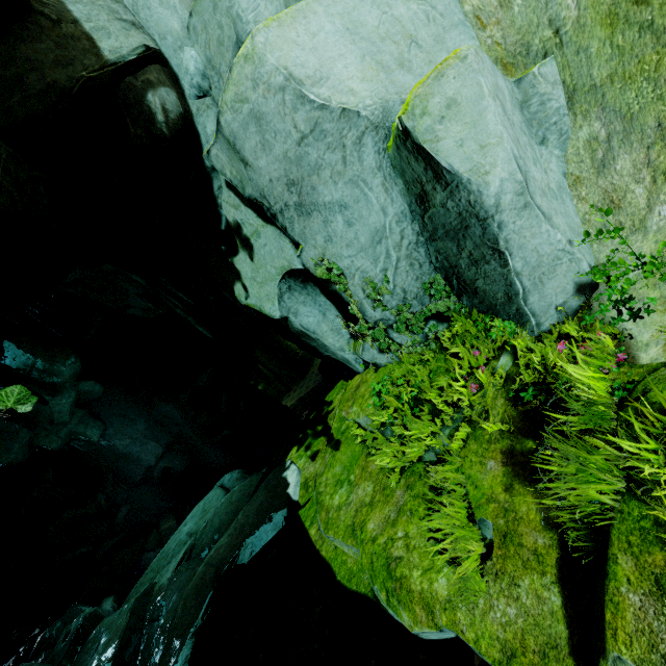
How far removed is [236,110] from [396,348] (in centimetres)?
376

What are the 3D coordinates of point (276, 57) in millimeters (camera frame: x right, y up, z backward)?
(-580, 2817, -3408)

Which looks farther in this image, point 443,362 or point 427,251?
point 443,362

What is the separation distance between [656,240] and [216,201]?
5721mm

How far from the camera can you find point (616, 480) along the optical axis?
1.86m

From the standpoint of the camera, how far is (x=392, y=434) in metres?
4.84

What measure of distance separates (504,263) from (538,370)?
1231 millimetres

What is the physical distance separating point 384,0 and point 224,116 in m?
2.18

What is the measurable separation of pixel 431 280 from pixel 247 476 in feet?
39.6

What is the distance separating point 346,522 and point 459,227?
4.59 m

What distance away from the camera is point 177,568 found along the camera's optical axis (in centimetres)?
1001

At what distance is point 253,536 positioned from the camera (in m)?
7.50

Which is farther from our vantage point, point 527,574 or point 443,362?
point 443,362

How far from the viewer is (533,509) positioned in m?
2.84

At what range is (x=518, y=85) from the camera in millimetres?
3471

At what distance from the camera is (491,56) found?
3824 mm

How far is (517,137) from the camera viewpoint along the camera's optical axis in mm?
3234

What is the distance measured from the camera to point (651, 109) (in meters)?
3.10

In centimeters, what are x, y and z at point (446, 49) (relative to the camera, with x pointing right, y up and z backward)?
(130, 323, -379)

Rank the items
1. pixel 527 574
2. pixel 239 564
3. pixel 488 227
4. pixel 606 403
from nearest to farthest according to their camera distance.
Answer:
pixel 606 403, pixel 527 574, pixel 488 227, pixel 239 564

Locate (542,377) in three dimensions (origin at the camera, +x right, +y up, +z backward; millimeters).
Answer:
(2153, -454, -3420)

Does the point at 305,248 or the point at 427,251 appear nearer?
the point at 427,251

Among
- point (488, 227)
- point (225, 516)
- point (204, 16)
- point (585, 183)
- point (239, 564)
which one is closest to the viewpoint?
point (488, 227)
